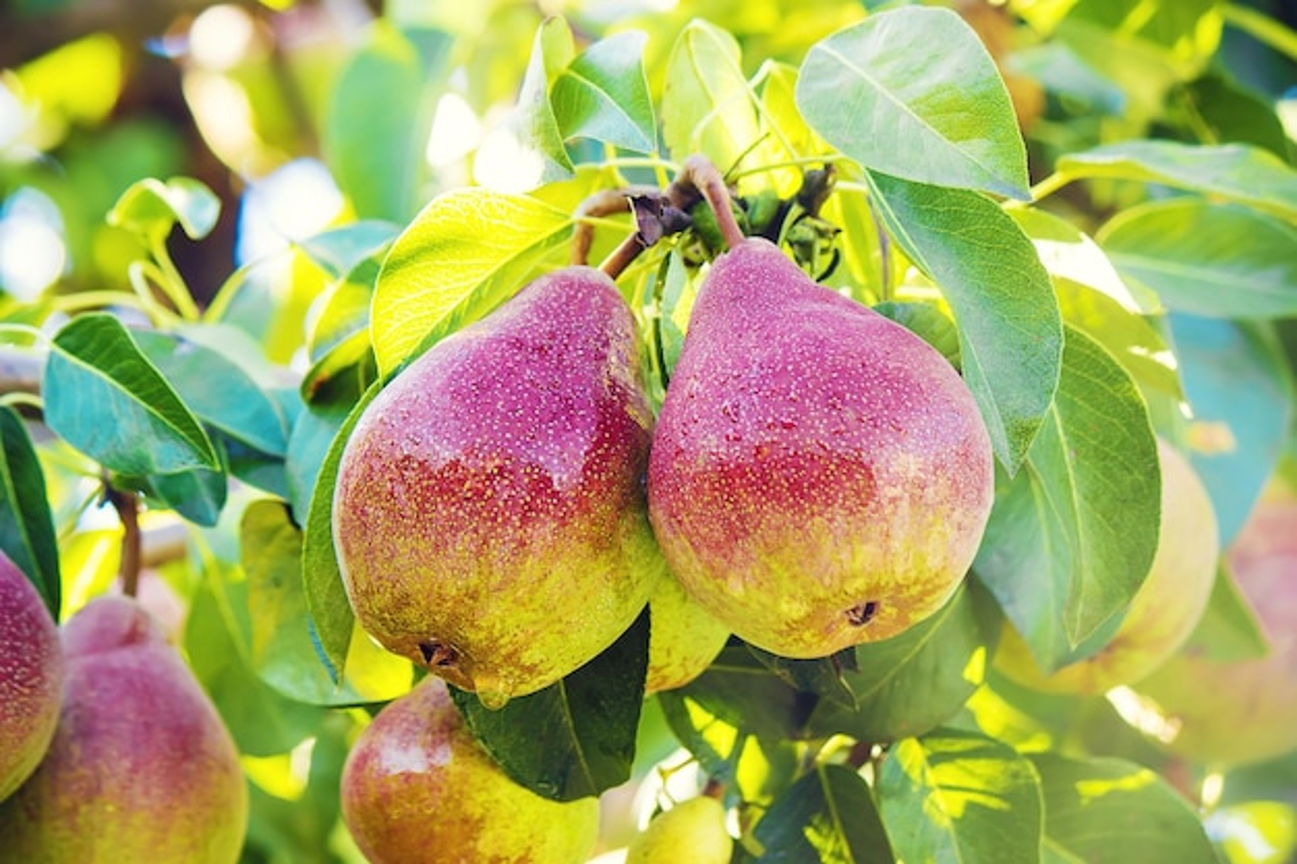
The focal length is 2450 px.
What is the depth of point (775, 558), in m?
0.462
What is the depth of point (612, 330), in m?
0.510
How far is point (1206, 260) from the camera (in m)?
0.710
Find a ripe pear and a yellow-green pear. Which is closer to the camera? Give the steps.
Ripe pear: at (504, 492), depth ≈ 47.0 cm
Yellow-green pear: at (1150, 601), depth ≈ 61.7 cm
Comparison: 47.0 < 61.7
Answer: ripe pear
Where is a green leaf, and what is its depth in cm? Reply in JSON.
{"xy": [1078, 512], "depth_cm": 55.1}
